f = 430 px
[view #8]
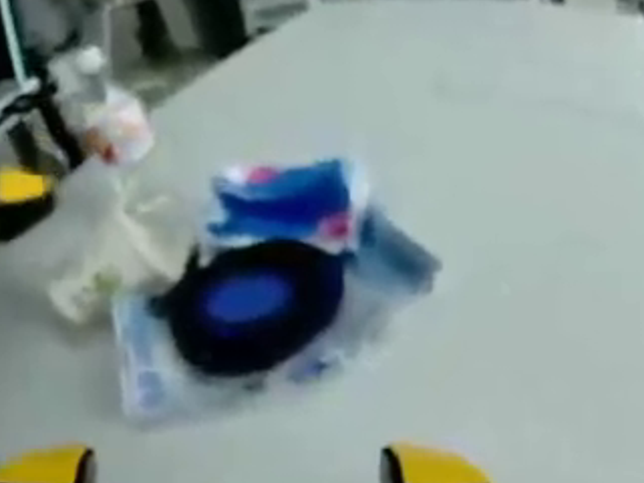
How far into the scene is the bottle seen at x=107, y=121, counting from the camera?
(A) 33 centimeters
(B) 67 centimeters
(A) 33 centimeters
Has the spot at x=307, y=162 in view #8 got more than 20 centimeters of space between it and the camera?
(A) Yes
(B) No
(A) Yes
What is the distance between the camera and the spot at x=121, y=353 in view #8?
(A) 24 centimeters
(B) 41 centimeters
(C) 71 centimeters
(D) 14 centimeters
(A) 24 centimeters
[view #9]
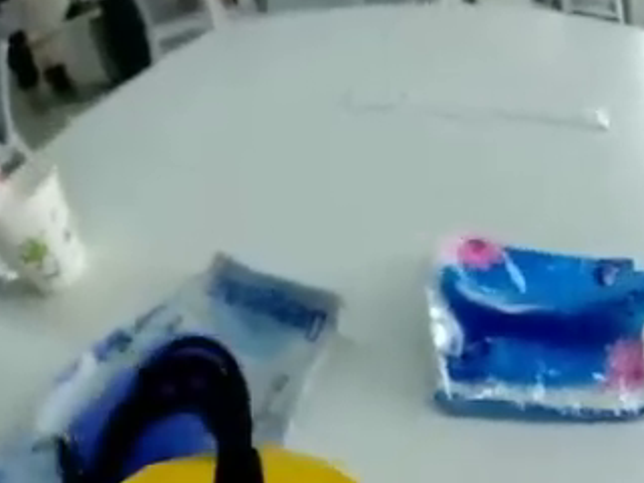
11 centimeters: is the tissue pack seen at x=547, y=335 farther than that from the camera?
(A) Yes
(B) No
(A) Yes
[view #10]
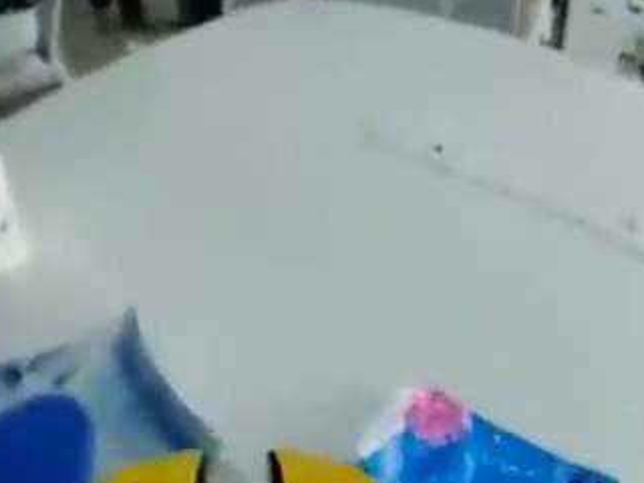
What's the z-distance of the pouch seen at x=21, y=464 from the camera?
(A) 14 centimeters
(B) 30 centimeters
(A) 14 centimeters
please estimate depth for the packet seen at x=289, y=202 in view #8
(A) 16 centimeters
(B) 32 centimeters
(B) 32 centimeters
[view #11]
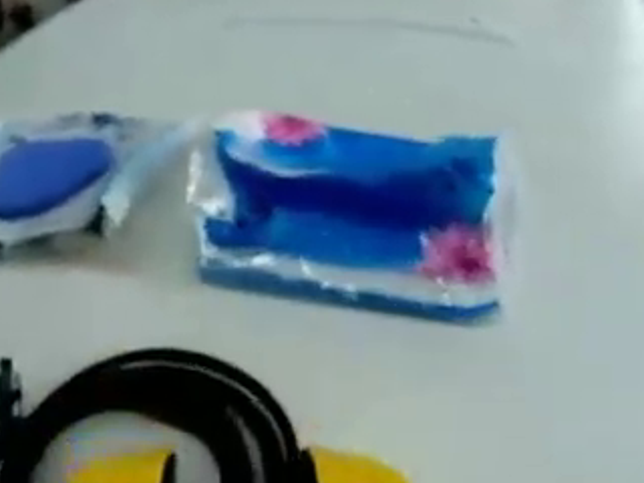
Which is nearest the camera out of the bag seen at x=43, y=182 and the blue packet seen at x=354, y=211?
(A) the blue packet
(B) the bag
(A) the blue packet
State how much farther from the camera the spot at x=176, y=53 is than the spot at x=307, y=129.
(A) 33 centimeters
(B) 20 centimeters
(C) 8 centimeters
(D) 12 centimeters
(D) 12 centimeters
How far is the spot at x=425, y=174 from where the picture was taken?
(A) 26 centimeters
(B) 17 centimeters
(B) 17 centimeters
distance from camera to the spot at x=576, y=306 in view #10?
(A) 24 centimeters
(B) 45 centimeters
(A) 24 centimeters
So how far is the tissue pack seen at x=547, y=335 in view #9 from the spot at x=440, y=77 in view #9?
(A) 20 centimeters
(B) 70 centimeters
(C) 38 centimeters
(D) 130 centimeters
(C) 38 centimeters
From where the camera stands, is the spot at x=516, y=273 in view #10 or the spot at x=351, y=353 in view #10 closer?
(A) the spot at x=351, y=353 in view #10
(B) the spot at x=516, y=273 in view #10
(A) the spot at x=351, y=353 in view #10
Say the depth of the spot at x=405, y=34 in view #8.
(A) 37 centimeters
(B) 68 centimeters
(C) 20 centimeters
(B) 68 centimeters
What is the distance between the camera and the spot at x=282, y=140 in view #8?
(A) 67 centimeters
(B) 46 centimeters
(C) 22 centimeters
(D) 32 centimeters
(B) 46 centimeters
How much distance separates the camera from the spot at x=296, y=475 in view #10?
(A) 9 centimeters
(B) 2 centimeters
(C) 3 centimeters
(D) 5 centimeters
(A) 9 centimeters
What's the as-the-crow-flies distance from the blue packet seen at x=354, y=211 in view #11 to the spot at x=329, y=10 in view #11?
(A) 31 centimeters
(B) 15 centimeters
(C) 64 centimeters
(A) 31 centimeters
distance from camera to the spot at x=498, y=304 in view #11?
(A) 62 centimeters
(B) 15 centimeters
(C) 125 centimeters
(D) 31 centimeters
(B) 15 centimeters
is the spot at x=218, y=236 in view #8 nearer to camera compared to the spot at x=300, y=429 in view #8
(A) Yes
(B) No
(B) No
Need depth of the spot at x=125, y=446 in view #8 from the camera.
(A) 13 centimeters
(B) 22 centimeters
(B) 22 centimeters
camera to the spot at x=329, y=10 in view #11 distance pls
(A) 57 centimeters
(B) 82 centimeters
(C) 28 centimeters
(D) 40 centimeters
(D) 40 centimeters
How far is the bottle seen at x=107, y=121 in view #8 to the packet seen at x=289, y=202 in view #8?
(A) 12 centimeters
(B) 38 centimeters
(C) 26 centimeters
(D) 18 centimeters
(D) 18 centimeters
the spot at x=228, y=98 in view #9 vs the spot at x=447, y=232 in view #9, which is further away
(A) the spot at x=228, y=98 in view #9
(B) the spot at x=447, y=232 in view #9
(A) the spot at x=228, y=98 in view #9
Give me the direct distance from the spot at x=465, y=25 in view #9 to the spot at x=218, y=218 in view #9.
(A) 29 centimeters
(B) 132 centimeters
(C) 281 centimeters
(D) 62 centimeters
(D) 62 centimeters
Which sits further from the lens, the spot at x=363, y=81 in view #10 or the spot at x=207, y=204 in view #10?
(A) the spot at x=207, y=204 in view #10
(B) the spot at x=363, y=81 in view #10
(B) the spot at x=363, y=81 in view #10
